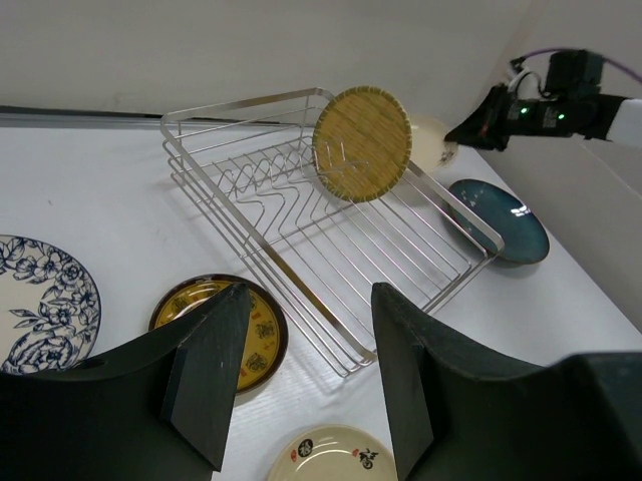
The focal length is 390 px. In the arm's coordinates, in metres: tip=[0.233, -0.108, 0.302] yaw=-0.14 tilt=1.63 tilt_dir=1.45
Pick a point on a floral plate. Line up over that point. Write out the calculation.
Floral plate: pixel (50, 301)
Where the gripper would land: (221, 473)
Gap right in the picture ≈ -0.200 m
Gap up in the picture ≈ 0.139 m
Picture right, in the arm's axes = (cos(yaw), sin(yaw)) = (cos(-0.14), sin(-0.14)) = (0.990, -0.140)
Picture up, in the arm's axes = (-sin(yaw), cos(yaw)) = (0.140, 0.990)
Move = gap right × picture right + gap up × picture up = -0.200 × (0.990, -0.140) + 0.139 × (0.140, 0.990) = (-0.179, 0.166) m
New position = tip + move = (0.233, -0.108) + (-0.179, 0.166) = (0.054, 0.058) m
Distance to move = √((-0.179)² + 0.166²) = 0.244 m
Lined up to begin with (within 0.02 m)? 0.244 ≥ 0.02, so no
